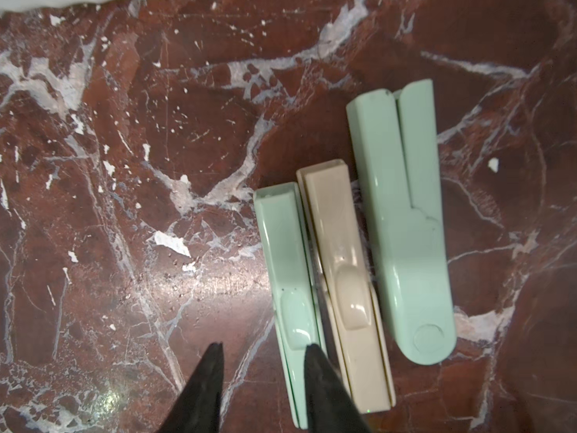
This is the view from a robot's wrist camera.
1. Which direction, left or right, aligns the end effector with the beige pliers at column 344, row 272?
right
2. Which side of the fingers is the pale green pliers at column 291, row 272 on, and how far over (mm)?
15 to the right
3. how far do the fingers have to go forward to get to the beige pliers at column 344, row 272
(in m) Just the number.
0.048
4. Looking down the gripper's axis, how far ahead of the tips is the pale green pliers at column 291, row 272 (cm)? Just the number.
4.8
